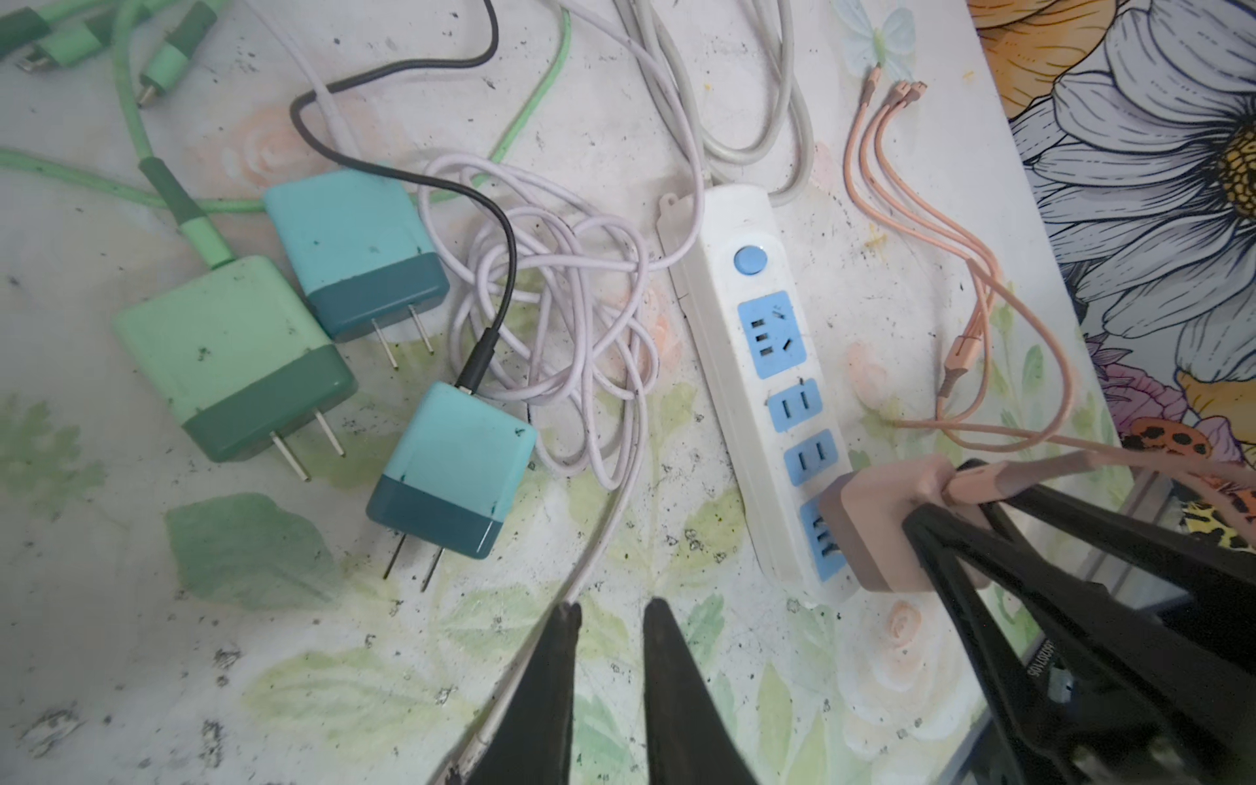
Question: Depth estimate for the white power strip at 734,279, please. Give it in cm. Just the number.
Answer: 20.3

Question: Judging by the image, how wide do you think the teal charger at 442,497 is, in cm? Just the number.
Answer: 4.0

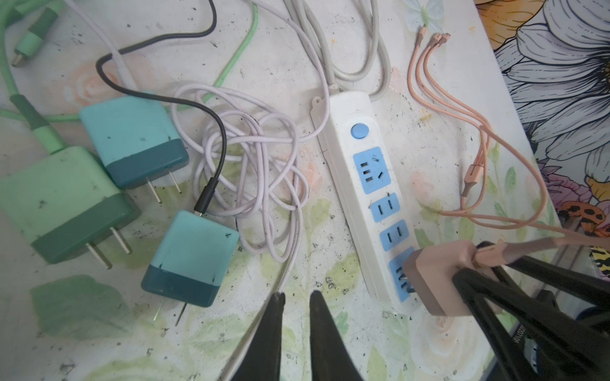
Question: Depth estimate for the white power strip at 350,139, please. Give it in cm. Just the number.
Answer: 18.4

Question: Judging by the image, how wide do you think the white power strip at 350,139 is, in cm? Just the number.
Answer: 5.5

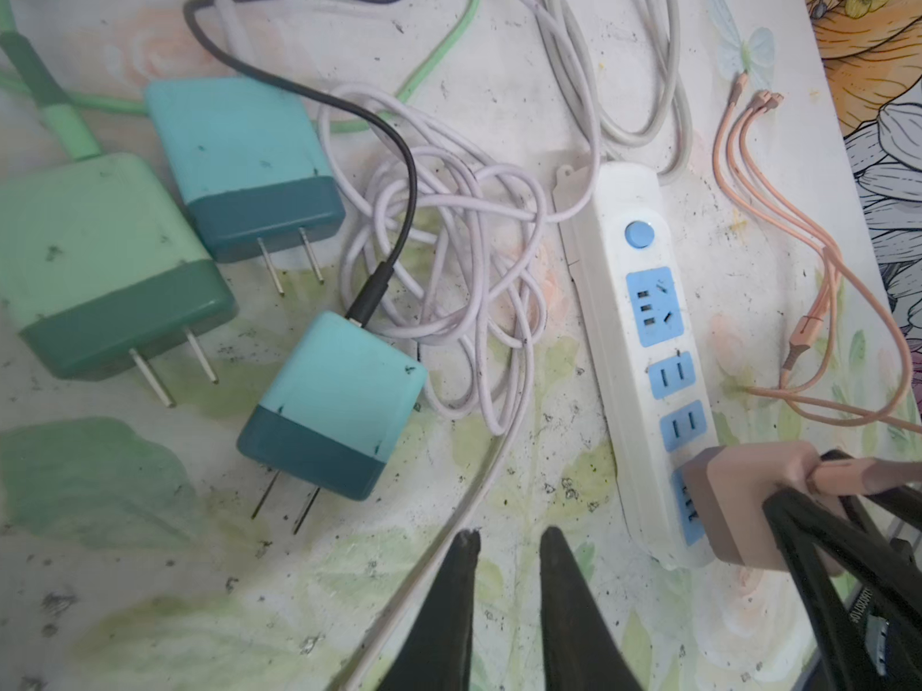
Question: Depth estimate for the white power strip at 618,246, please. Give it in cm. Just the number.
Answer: 18.5

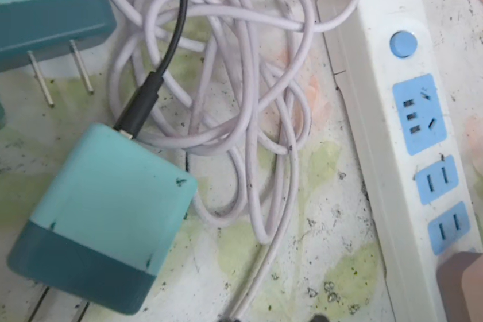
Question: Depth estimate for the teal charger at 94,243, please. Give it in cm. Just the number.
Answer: 11.4

